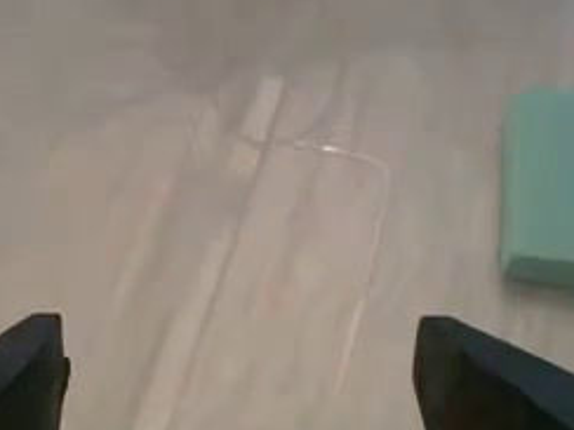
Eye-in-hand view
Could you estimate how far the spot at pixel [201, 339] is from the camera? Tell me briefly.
Around 22.7 cm.

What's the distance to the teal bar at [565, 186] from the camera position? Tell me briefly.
Estimated at 23.3 cm.

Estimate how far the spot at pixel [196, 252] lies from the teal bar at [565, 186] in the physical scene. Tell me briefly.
Roughly 10.9 cm.

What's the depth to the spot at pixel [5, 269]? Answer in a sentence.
I'd say 24.1 cm.

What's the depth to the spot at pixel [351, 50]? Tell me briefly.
28.2 cm from the camera.

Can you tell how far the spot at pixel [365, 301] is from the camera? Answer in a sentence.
I'd estimate 23.2 cm.

